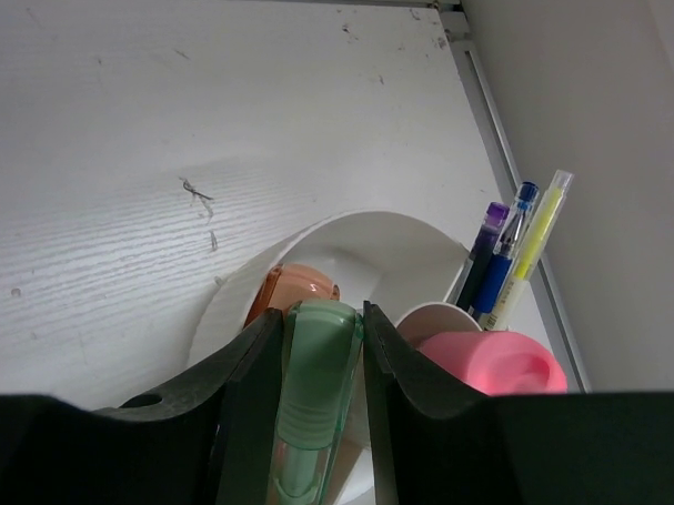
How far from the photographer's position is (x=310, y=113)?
11.84 inches

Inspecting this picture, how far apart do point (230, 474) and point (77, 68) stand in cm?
23.8

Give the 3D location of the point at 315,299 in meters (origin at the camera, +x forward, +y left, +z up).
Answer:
(0.155, 0.007, -0.016)

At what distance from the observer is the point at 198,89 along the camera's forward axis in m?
0.261

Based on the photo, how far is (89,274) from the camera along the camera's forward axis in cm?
21.4

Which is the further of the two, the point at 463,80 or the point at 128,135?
the point at 463,80

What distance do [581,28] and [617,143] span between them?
0.338 feet

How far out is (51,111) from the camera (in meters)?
0.219

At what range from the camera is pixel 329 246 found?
0.839 feet

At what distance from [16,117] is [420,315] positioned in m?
0.212

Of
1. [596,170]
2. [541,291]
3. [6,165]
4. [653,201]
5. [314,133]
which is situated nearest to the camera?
[6,165]

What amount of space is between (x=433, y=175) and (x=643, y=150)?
0.178 metres

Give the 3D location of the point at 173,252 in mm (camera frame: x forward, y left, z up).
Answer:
(237, 88, 0)

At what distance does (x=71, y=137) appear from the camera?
22.1 cm

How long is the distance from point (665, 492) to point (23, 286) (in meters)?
0.238

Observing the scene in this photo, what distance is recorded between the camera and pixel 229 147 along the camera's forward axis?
0.870 feet

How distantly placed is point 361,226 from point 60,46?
0.183 m

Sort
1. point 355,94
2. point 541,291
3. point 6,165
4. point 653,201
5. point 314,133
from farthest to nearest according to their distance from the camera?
point 541,291, point 653,201, point 355,94, point 314,133, point 6,165

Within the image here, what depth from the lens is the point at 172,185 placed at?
244 mm

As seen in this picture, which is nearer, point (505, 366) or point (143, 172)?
point (505, 366)

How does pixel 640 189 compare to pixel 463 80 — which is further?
pixel 463 80

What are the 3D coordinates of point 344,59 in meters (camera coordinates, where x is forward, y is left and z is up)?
(0.325, -0.006, 0.143)

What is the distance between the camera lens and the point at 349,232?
0.703 ft
